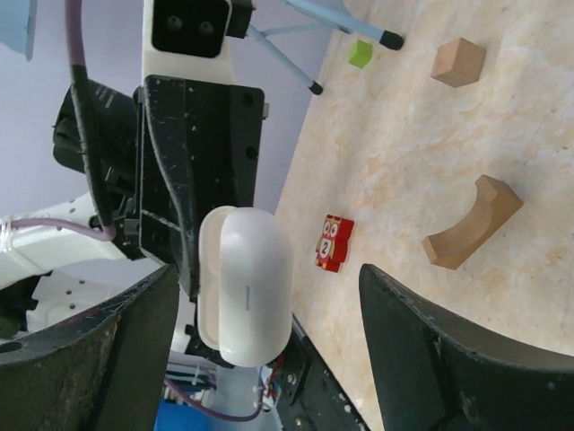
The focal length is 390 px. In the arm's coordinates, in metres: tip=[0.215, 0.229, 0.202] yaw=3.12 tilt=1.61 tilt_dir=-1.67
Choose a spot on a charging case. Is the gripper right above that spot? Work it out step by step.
Charging case: pixel (244, 241)
Going straight down, the gripper lands at: (269, 271)
Offset right in the picture ≈ 0.004 m
Offset up in the picture ≈ 0.007 m
Picture right, in the arm's axes = (cos(yaw), sin(yaw)) = (cos(3.12), sin(3.12)) = (-1.000, 0.022)
Picture up, in the arm's axes = (-sin(yaw), cos(yaw)) = (-0.022, -1.000)
Move = offset right * picture right + offset up * picture up = 0.004 * (-1.000, 0.022) + 0.007 * (-0.022, -1.000) = (-0.004, -0.007) m
Target = tip + move = (0.215, 0.229) + (-0.004, -0.007) = (0.211, 0.222) m
Distance to move = sqrt((-0.004)^2 + (-0.007)^2) = 0.008 m
Lined up (within 0.02 m)? 0.008 < 0.02, so yes
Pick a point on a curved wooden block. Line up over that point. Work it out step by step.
Curved wooden block: pixel (449, 246)
Going straight down, the gripper lands at: (269, 271)
Offset right in the picture ≈ -0.045 m, ignoring height (the point only appears right of the landing spot because of the viewpoint)
Offset up in the picture ≈ 0.110 m
Picture right, in the arm's axes = (cos(yaw), sin(yaw)) = (cos(3.12), sin(3.12)) = (-1.000, 0.022)
Picture up, in the arm's axes = (-sin(yaw), cos(yaw)) = (-0.022, -1.000)
Move = offset right * picture right + offset up * picture up = -0.045 * (-1.000, 0.022) + 0.110 * (-0.022, -1.000) = (0.043, -0.111) m
Target = tip + move = (0.215, 0.229) + (0.043, -0.111) = (0.258, 0.118) m
Distance to move = sqrt(0.043^2 + (-0.111)^2) = 0.119 m
Lined up before moving (within 0.02 m)? 0.119 >= 0.02, so no
